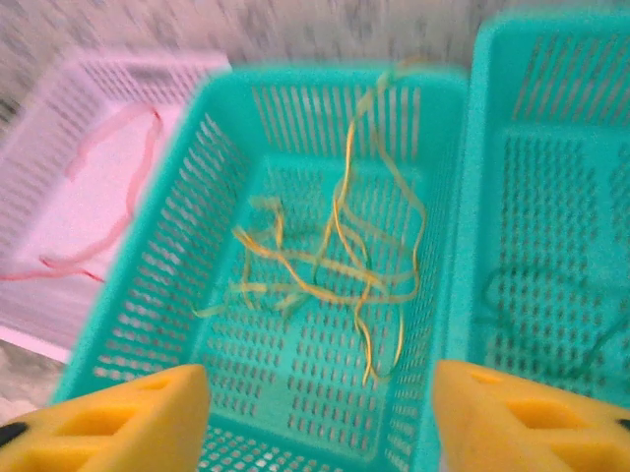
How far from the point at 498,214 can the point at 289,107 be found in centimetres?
22.5

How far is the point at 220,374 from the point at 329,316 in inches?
4.49

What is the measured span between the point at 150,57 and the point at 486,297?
45.4 centimetres

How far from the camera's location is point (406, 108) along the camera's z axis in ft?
1.133

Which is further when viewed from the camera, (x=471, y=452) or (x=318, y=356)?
(x=318, y=356)

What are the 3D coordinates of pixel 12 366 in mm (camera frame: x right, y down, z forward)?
(-332, 142, 415)

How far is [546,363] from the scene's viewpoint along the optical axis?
298 millimetres

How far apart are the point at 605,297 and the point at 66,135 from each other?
632mm

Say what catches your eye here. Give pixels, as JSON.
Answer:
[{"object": "thin green cable", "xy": [489, 287]}]

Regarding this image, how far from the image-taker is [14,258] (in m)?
0.470

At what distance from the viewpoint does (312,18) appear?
392 mm

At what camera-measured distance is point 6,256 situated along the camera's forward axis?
46.5cm

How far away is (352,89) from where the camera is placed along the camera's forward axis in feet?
1.130

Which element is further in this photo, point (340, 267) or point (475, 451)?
point (340, 267)

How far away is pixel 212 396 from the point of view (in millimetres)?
349

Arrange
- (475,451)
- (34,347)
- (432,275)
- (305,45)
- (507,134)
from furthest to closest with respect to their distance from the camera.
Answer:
(305,45) > (507,134) > (34,347) > (432,275) > (475,451)

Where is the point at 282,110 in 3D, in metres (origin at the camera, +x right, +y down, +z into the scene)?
(-0.035, -0.128, 0.390)

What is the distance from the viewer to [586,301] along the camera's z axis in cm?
31.1
